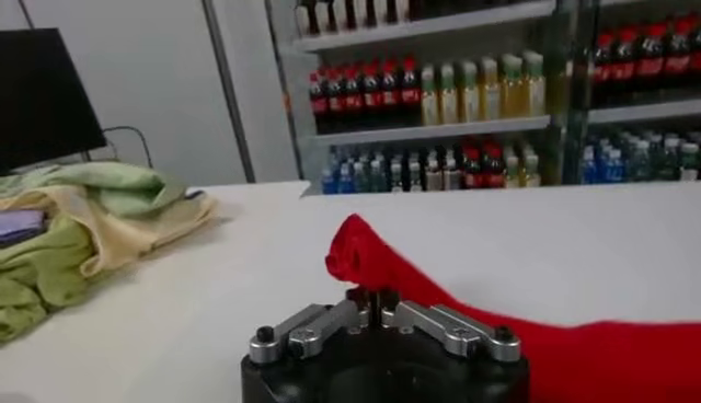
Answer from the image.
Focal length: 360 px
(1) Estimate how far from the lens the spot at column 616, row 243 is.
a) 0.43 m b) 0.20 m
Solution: a
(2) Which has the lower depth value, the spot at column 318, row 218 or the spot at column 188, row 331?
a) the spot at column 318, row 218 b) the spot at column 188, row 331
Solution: b
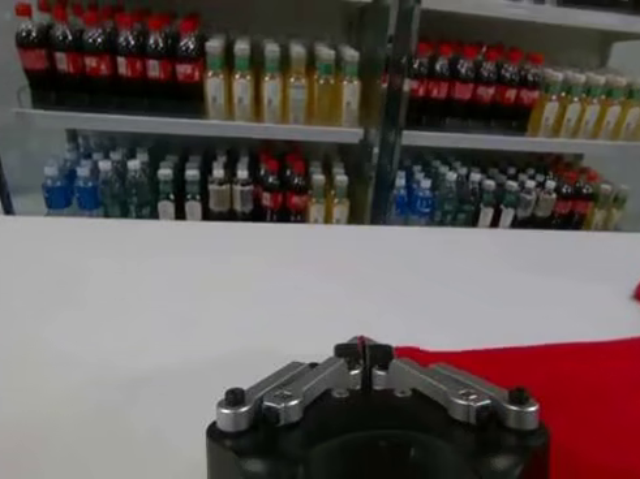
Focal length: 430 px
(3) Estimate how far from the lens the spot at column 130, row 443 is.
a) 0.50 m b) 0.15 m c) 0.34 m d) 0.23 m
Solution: d
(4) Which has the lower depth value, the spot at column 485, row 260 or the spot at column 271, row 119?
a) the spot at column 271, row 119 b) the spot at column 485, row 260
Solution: b
